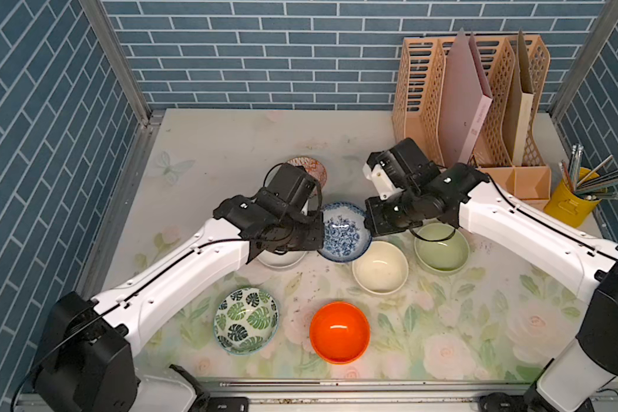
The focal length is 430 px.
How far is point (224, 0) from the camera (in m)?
1.000
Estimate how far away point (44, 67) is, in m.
0.852
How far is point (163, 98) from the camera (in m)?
1.225
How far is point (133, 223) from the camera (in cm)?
101.6
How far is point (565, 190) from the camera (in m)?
0.943
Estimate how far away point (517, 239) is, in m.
0.525
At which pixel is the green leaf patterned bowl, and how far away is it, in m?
(245, 318), 0.860 m
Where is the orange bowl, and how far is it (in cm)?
(339, 331), 83.5 cm
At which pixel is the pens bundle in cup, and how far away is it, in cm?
(601, 180), 95.0 cm
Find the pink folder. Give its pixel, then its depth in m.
(464, 90), 1.000 m
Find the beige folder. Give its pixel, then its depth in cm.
(519, 113), 89.6 cm
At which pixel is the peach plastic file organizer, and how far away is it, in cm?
(419, 93), 114.6 cm
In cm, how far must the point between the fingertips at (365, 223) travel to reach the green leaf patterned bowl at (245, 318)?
30.6
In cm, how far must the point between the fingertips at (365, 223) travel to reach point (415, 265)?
19.1
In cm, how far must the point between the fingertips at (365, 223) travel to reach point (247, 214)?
31.3
